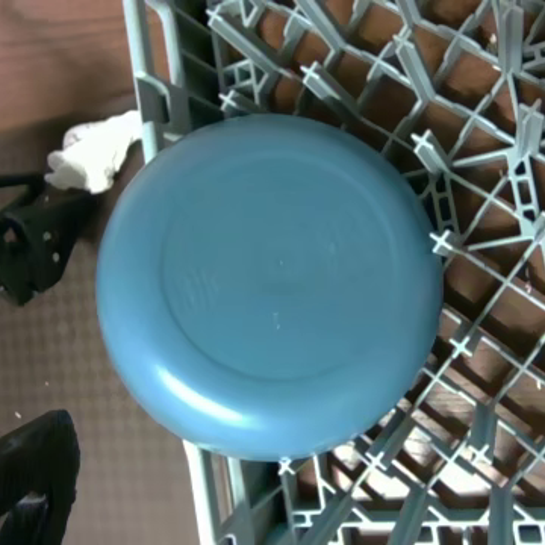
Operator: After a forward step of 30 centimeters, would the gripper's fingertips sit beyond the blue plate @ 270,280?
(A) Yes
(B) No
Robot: (A)
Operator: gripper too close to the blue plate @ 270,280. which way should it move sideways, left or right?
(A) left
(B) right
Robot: (B)
